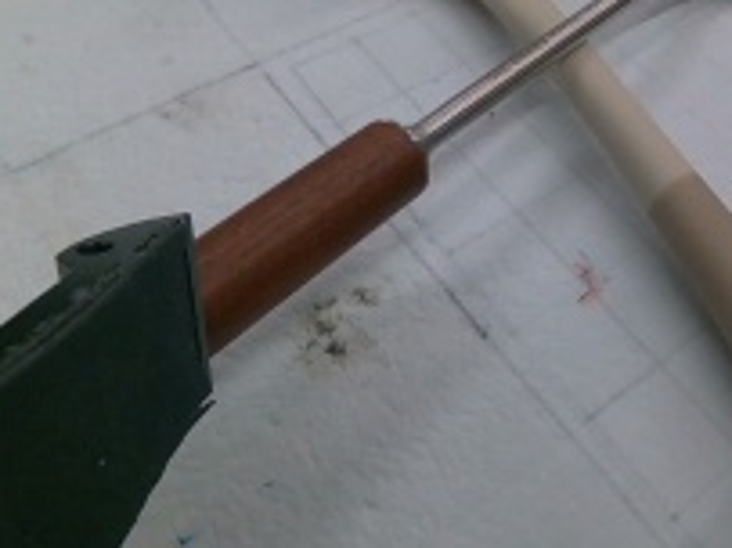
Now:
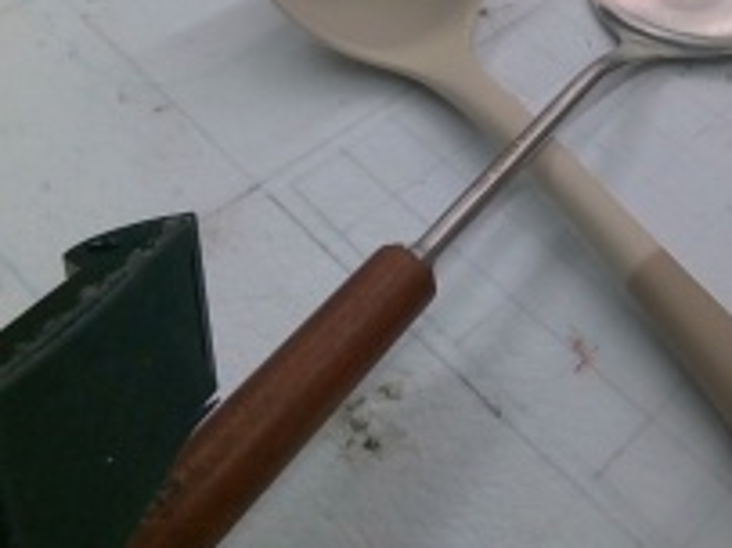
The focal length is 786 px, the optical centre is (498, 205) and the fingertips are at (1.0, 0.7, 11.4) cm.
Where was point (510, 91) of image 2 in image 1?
out of view
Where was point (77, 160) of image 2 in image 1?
[66, 17]
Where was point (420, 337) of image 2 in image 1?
[408, 241]
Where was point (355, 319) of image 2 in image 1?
[328, 193]
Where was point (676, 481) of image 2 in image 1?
[680, 436]
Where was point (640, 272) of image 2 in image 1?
[667, 196]
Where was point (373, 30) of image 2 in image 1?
out of view
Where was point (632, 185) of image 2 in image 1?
[672, 112]
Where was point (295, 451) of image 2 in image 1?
[236, 330]
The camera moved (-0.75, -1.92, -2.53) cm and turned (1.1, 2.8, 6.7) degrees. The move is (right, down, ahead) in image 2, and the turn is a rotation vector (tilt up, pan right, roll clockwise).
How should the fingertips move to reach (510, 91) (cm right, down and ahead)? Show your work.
Match in image 1: out of view, so can't triangulate
Estimated depth ≈ 25.9 cm
Right of the camera = (x - centre x) · depth / focal length = (510 - 498) · 25.9 / 786 = 0.4 cm
Down from the camera = (y - centre y) · depth / focal length = (91 - 205) · 25.9 / 786 = -3.8 cm
From the fingertips = (right, down, depth) - fingertips = (0.4, -3.8, 25.9) - (1.0, 0.7, 11.4) = (-0.6, -4.5, 14.5) cm
If I closed now, would that point be between the fingertips? no
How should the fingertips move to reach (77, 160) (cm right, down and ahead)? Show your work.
Match in image 1: (66, 17)
Lens distortion: small
Corrected for the turn = (66, 17) rotated by (-1.1, -2.8, -6.7) degrees = (-2, 83)
Disparity in x = -2 - 77 = -79 px
Pixels from centre = -2 - 498 = -500 px
Depth = (focal length · move right - pixels from centre · move ahead) / disparity = (786 · (-0.75) - (-500) · (-2.53)) / (-79) = (-589.5 - 1265) / (-79) = -1854.5 / (-79) = 23.5 cm
Right of the camera = (x - centre x) · depth / focal length = (77 - 498) · 23.5 / 786 = -12.6 cm
Down from the camera = (y - centre y) · depth / focal length = (160 - 205) · 23.5 / 786 = -1.3 cm
From the fingertips = (right, down, depth) - fingertips = (-12.6, -1.3, 23.5) - (1.0, 0.7, 11.4) = (-13.6, -2.0, 12.1) cm
If I closed now, would that point be between the fingertips? no
